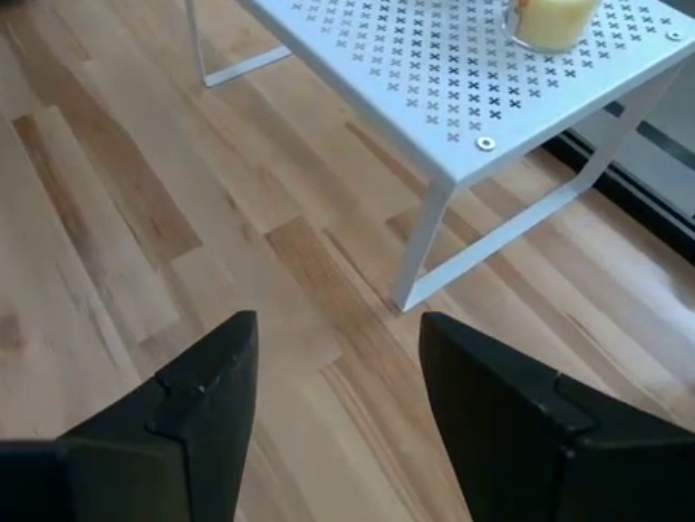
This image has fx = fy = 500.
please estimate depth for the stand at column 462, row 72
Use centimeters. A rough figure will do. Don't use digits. Twenty-nine centimetres
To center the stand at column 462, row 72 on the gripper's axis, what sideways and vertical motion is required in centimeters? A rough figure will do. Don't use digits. Eight centimetres right, five centimetres up
